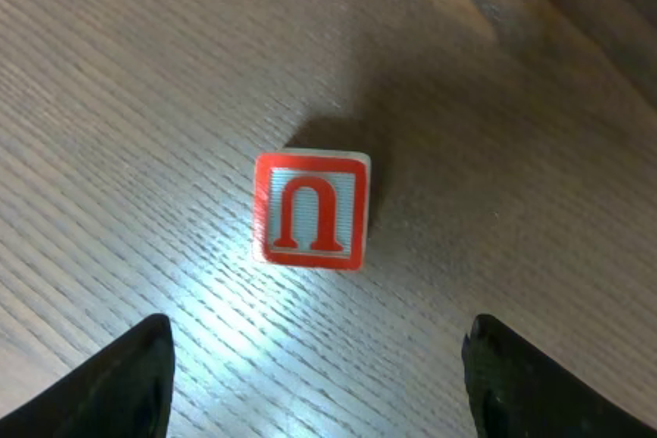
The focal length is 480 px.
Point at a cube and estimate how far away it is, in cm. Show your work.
Location: (313, 181)
Endpoints: (307, 266), (314, 150)
Span in pixels = √((314 − 307)² + (266 − 150)²) = 116 px
Physical span ≈ 3.1 cm
Distance from the camera = focal length × physical span / span in pixels = 480 × 3.1 / 116 = 12.8 cm
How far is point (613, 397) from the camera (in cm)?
15.0
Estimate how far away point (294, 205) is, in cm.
12.7
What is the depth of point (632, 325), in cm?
14.7
